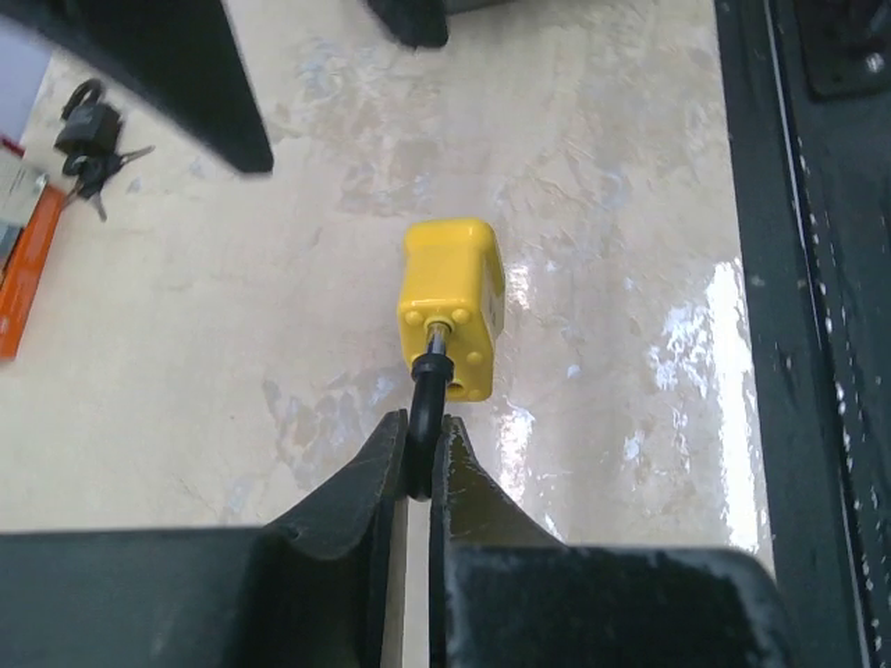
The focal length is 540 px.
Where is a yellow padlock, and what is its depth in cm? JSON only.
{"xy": [453, 281], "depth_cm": 14.4}
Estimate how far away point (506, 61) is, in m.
0.45
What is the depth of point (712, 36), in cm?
40.7
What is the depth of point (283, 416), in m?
0.40
